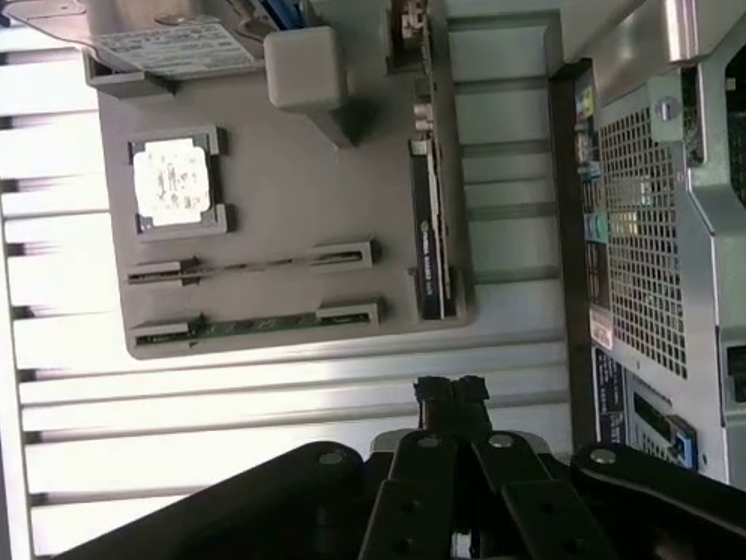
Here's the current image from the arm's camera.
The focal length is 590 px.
How wide does the square silver processor chip at <171, 170> measure?
45mm
